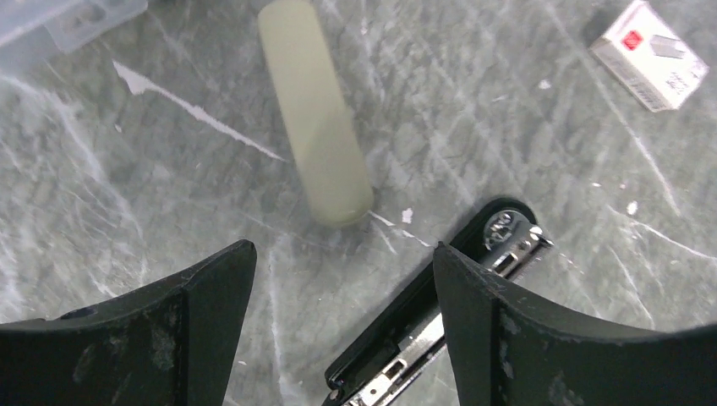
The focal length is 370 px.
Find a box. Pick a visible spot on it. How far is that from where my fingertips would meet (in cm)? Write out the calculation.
Where the fingertips would meet: pixel (342, 248), depth ≈ 14.9 cm
Box: pixel (653, 63), depth ≈ 19.9 cm
Forward = object depth - fingertip depth = 19.9 - 14.9 = 5.0 cm
Right of the fingertips ≈ 16.9 cm
Down from the fingertips ≈ -9.6 cm
Total distance = sqrt(forward^2 + right^2 + down^2) = sqrt(5.0^2 + 16.9^2 + (-9.6)^2) = 20.1 cm
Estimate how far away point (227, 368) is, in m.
0.118
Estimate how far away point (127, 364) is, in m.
0.066
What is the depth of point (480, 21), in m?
0.207
